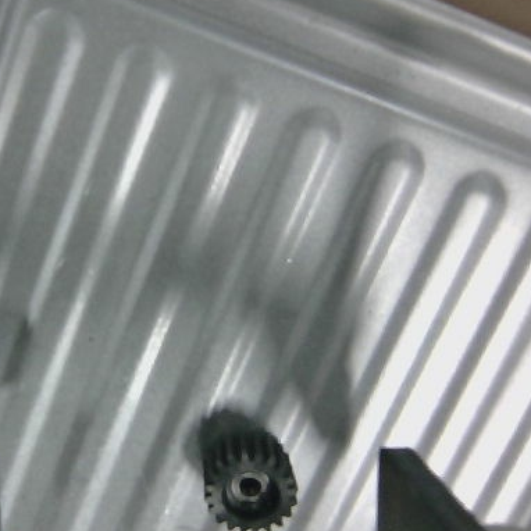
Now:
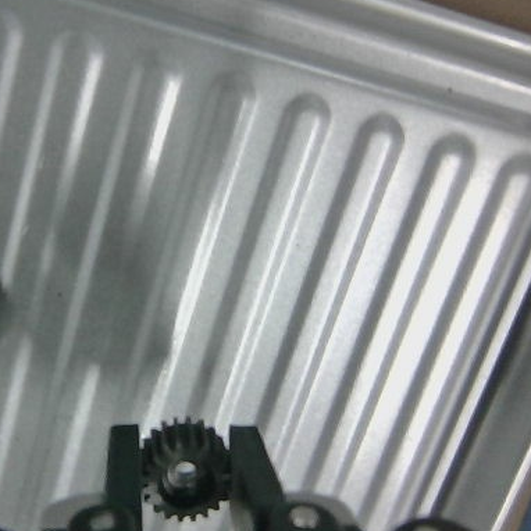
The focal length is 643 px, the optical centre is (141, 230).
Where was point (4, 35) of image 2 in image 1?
[64, 42]
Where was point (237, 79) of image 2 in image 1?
[321, 117]
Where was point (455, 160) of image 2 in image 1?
out of view
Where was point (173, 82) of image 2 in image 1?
[247, 113]
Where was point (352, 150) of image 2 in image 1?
[444, 210]
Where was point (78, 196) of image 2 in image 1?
[125, 230]
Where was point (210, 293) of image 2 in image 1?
[263, 357]
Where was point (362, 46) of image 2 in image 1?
[467, 93]
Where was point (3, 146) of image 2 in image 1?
[47, 166]
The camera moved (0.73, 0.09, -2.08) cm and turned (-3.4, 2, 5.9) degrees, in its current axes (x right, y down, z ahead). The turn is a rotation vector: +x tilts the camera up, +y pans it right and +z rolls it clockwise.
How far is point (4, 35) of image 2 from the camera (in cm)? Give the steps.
Same point in image 1: (64, 42)
Lens distortion: small
Corrected for the turn = (64, 42) rotated by (3.4, -2, -5.9) degrees = (18, 9)
Parallax in y = 9 - 35 = -26 px
Pixels from centre = 9 - 230 = -221 px
Depth = (focal length * move down - pixels from centre * move ahead) / parallax = (643 * 0.09 - (-221) * (-2.08)) / (-26) = (57.87 - 459.68) / (-26) = -401.81 / (-26) = 15.5 cm
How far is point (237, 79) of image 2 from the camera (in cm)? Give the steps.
Same point in image 1: (321, 117)
Lens distortion: small
Corrected for the turn = (321, 117) rotated by (3.4, -2, -5.9) degrees = (285, 62)
Parallax in x = 285 - 237 = 48 px
Pixels from centre = 285 - 141 = 144 px
Depth = (focal length * move right - pixels from centre * move ahead) / parallax = (643 * 0.73 - 144 * (-2.08)) / 48 = (469.39 - (-299.52)) / 48 = 768.91 / 48 = 16.0 cm
